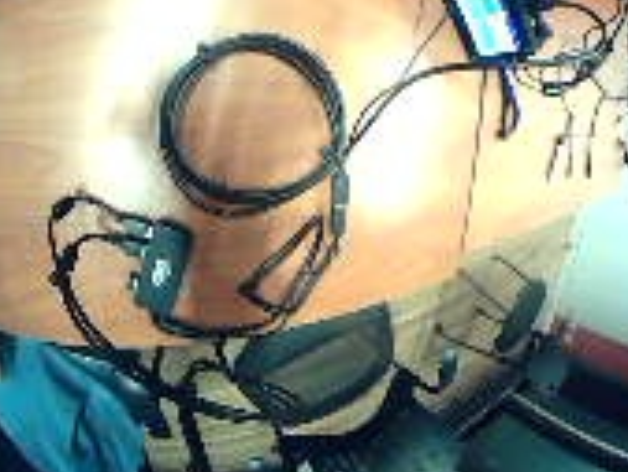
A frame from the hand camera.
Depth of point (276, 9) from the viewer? 21.3 cm
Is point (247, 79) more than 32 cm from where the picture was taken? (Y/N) N
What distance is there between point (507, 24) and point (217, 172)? 36.2 cm
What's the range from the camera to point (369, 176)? 32.3 cm
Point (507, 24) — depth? 20.7 cm
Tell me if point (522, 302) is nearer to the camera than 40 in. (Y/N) N
